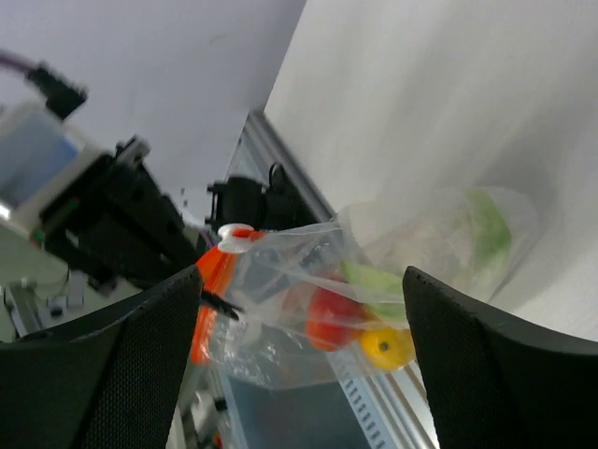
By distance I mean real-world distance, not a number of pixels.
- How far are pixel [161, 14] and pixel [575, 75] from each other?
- ~59.8 centimeters
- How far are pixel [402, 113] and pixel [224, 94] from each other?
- ~43.2 centimeters
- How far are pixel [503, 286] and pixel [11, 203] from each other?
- ~36.4 centimeters
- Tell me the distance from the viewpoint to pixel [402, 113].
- ~43.3 centimeters
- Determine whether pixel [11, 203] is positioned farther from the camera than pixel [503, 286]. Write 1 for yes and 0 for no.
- 0
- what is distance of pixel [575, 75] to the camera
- ~28.1 centimeters
